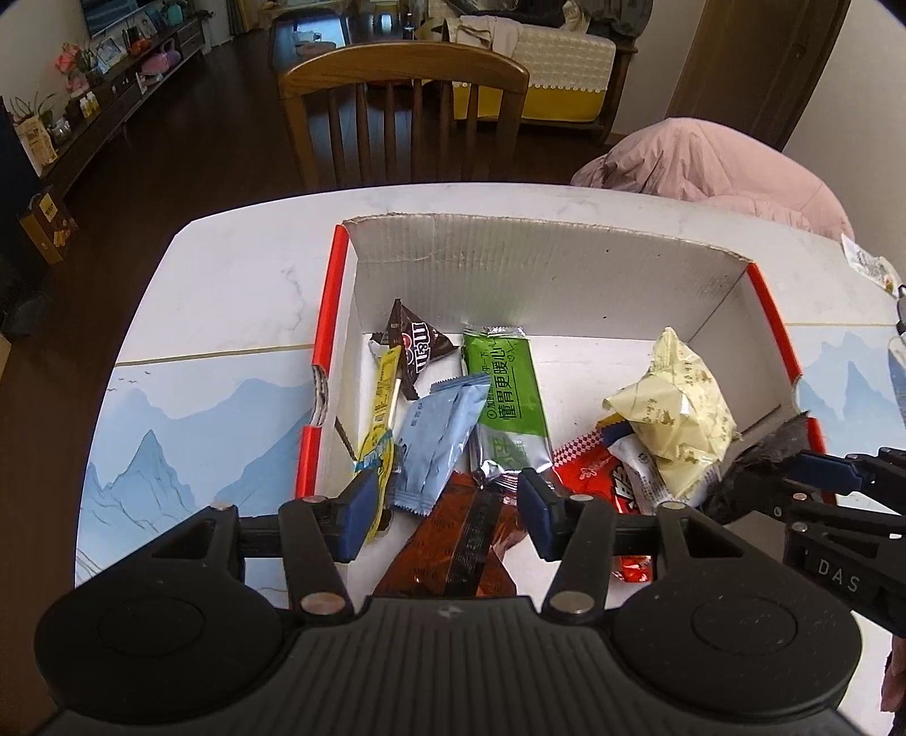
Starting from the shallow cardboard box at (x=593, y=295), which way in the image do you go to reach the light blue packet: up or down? down
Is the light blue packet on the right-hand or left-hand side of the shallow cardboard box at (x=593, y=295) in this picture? left
